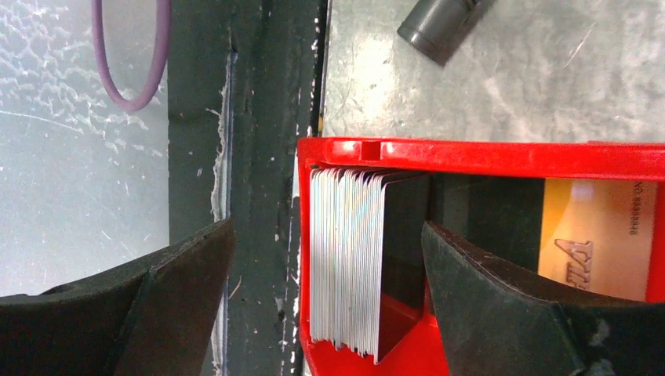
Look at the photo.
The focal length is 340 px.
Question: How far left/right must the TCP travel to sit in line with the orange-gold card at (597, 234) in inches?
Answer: 5.1 inches right

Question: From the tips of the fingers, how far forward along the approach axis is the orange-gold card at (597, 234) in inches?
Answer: 0.2 inches

